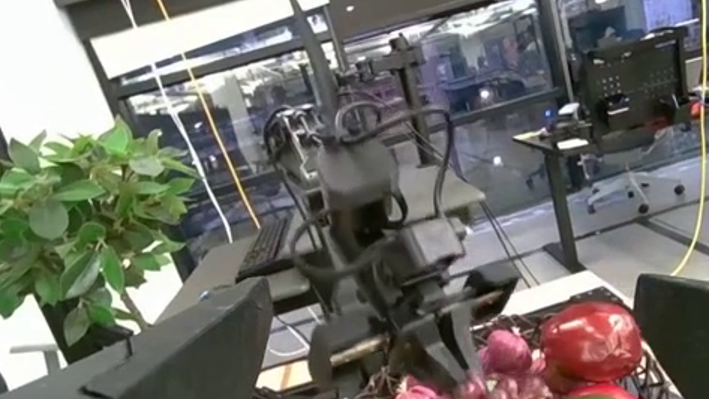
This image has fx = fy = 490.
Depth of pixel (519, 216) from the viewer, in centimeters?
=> Somewhere near 370.5 centimeters.
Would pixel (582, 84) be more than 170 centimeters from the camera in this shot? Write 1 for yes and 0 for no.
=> 1
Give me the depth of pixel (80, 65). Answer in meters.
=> Maybe 3.336 meters.
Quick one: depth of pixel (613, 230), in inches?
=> It's 118.8 inches away.
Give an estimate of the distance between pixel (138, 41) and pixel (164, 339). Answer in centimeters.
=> 382.8 centimeters or so.
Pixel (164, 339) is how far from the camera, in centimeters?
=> About 7.6 centimeters.
